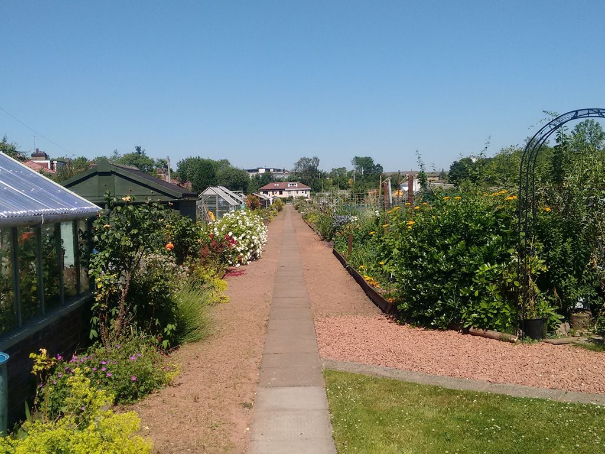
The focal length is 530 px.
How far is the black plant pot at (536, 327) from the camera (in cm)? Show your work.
Opposite edges: (523, 329), (547, 329)
Physical size ~ 33.7 cm
Apparent size = 547 - 523 = 24 px
Distance = focal length * physical size / apparent size = 530 * 33.7 / 24 = 744.2 cm
